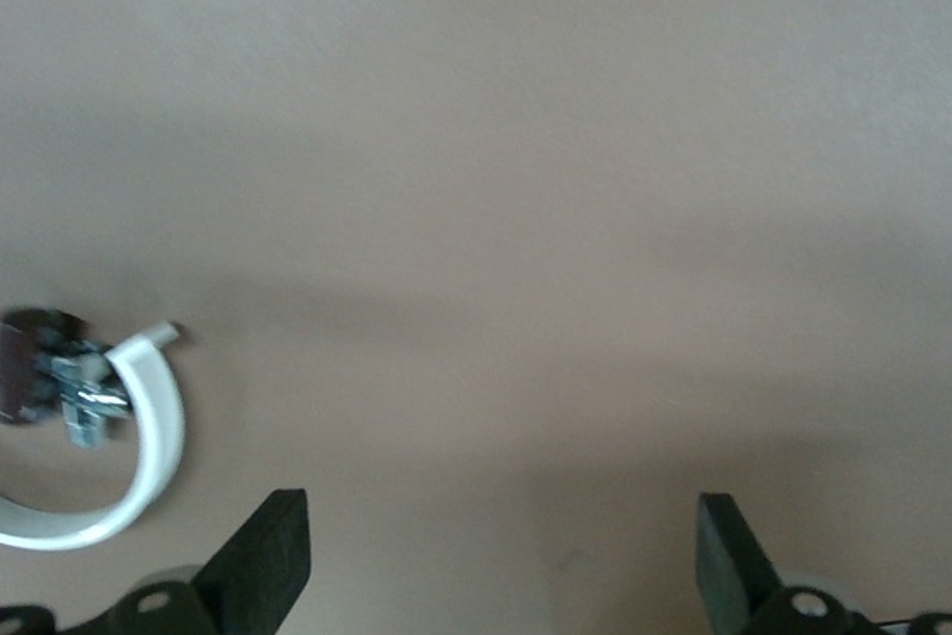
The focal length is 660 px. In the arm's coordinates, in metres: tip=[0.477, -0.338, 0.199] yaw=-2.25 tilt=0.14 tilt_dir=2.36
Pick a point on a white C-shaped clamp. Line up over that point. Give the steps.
White C-shaped clamp: pixel (21, 526)
Going straight down, the gripper lands at: (529, 310)
Error right in the image ≈ -0.307 m
Error up in the image ≈ -0.127 m
Image right, in the arm's axes = (cos(yaw), sin(yaw)) = (cos(-2.25), sin(-2.25)) = (-0.628, -0.778)
Image up, in the arm's axes = (-sin(yaw), cos(yaw)) = (0.778, -0.628)
Move = error right * image right + error up * image up = -0.307 * (-0.628, -0.778) + (-0.127) * (0.778, -0.628) = (0.094, 0.319) m
Target = tip + move = (0.477, -0.338) + (0.094, 0.319) = (0.571, -0.019) m
Length of the move = sqrt(0.094^2 + 0.319^2) = 0.333 m
Lined up to begin with (within 0.02 m)? 0.333 >= 0.02, so no
